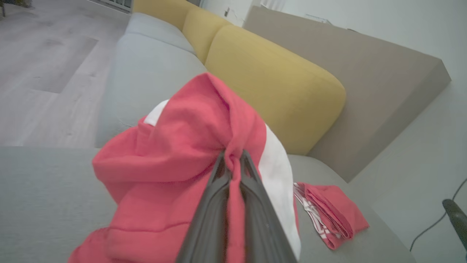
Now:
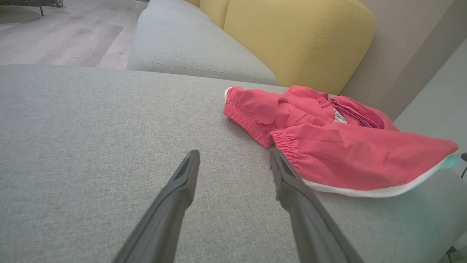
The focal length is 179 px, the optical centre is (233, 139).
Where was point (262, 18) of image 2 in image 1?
[245, 69]
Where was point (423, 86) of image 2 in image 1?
[381, 150]
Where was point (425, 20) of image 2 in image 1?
[388, 102]
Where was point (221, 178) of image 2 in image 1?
out of view
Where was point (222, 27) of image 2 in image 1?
[204, 62]
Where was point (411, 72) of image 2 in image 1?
[373, 142]
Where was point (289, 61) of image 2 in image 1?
[268, 121]
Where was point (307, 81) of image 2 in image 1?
[284, 141]
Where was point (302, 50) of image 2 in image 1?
[281, 115]
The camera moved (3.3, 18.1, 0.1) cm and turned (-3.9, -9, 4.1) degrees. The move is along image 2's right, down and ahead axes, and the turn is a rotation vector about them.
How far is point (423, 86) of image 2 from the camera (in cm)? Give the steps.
In image 1: (381, 150)
Lens distortion: too large to triangulate
Depth ≈ 76.3 cm
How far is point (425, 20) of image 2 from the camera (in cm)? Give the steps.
In image 1: (388, 102)
Lens distortion: too large to triangulate
Depth ≈ 57.2 cm
